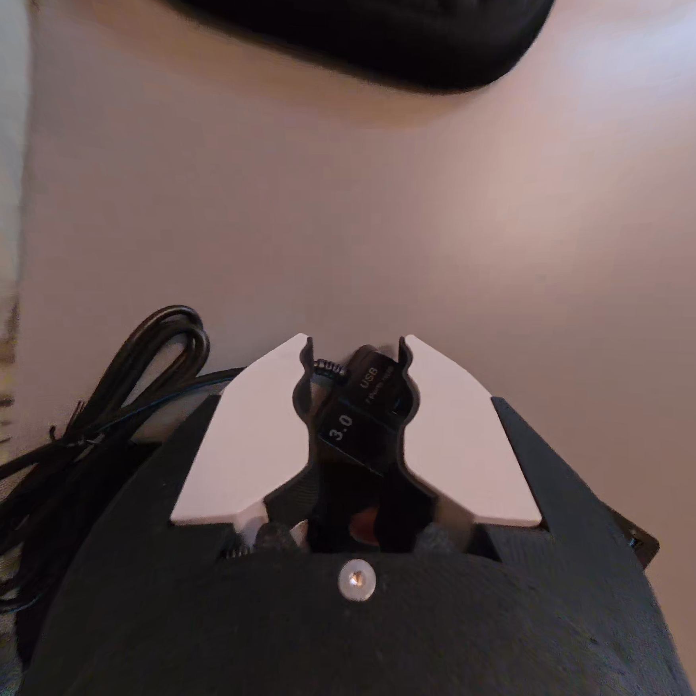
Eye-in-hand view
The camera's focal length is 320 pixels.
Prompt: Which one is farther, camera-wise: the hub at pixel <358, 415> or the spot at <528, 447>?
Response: hub at pixel <358, 415>

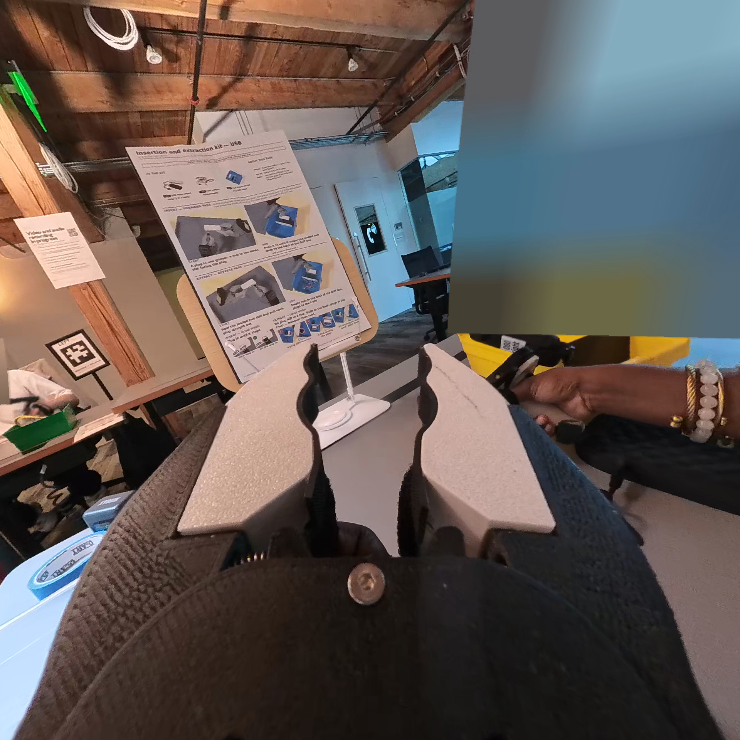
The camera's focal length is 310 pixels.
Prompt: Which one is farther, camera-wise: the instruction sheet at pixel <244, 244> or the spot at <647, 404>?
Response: instruction sheet at pixel <244, 244>

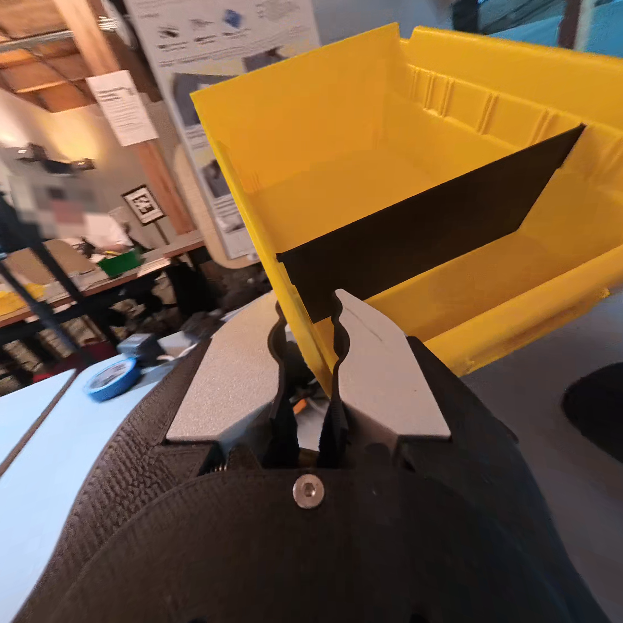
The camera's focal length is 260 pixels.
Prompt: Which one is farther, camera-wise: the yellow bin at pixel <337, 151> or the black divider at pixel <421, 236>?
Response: yellow bin

